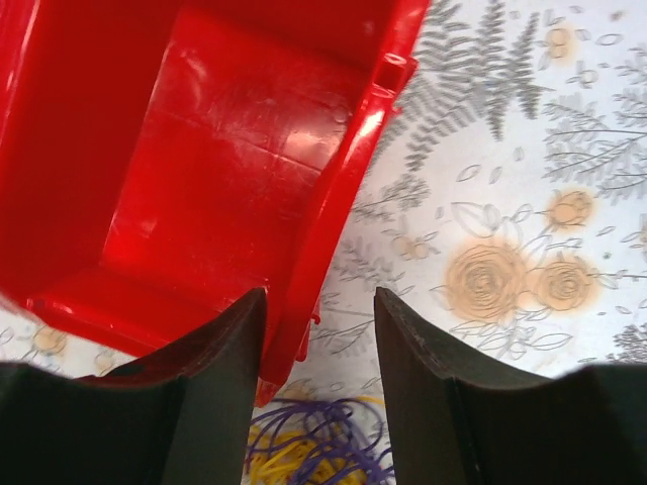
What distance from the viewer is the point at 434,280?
207 millimetres

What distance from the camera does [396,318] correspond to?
10.8 centimetres

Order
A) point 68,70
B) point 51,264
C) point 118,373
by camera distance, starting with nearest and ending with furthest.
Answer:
point 118,373, point 68,70, point 51,264

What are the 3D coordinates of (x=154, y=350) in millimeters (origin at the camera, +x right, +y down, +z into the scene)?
(-70, 43, 163)

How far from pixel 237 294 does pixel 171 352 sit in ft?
0.406

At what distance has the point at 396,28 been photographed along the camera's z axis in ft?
0.393

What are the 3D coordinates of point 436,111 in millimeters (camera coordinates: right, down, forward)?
(56, -67, 196)

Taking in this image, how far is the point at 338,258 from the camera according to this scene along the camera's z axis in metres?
0.207

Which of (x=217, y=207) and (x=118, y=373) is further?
(x=217, y=207)

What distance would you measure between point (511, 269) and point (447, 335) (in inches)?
5.05

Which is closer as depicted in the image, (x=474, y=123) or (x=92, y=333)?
(x=92, y=333)

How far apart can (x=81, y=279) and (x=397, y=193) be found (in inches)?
6.24

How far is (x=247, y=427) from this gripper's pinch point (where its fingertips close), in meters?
0.054

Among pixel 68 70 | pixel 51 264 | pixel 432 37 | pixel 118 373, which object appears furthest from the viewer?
pixel 432 37

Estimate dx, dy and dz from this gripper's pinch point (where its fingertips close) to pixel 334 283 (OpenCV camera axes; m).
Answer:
(0.007, 0.000, 0.059)

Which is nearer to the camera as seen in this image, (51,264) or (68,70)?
(68,70)

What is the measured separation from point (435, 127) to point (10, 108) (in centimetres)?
17.4

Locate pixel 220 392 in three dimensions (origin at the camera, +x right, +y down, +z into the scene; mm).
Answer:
(-22, 31, 83)

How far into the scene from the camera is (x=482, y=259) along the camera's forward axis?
0.672 ft

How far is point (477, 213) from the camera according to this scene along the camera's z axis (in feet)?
0.662

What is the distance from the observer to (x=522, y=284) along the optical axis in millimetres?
206

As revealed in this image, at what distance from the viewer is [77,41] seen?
0.146 metres

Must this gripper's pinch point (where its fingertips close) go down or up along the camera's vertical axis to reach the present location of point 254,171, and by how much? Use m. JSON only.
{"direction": "up", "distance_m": 0.057}

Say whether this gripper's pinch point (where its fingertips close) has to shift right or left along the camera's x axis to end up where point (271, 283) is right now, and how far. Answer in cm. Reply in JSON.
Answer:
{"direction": "left", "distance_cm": 2.6}

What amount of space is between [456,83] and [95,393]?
7.89 inches

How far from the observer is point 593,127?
0.195m

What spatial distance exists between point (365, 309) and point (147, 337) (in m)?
0.106
